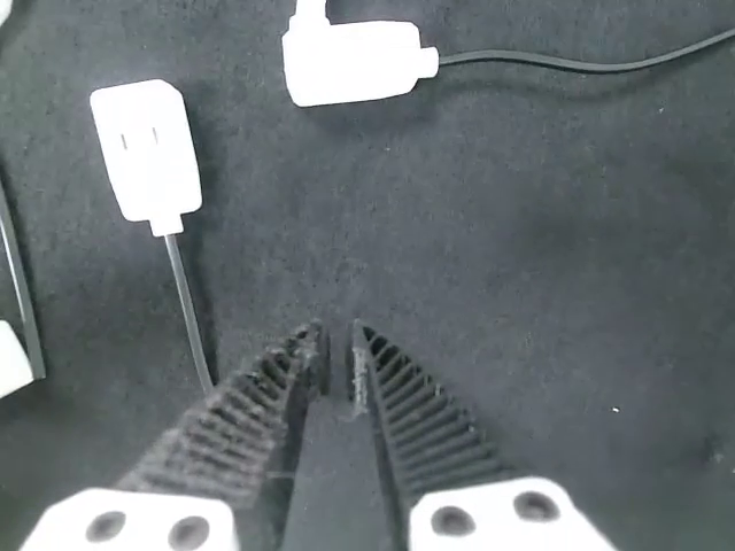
Operator: the camera and the white outlet socket at column 145, row 149 more than 10 centimeters apart?
Options: No | Yes
Robot: Yes
Operator: the camera and pixel column 249, row 177 more than 10 centimeters apart?
Options: No | Yes
Robot: Yes
Operator: the camera and the angled white plug at column 350, row 64 more than 12 centimeters apart?
Options: No | Yes
Robot: Yes
Operator: the camera and pixel column 85, row 37 more than 30 centimeters apart?
Options: No | Yes
Robot: No
Operator: the camera and pixel column 557, row 207 more than 40 centimeters apart?
Options: No | Yes
Robot: No
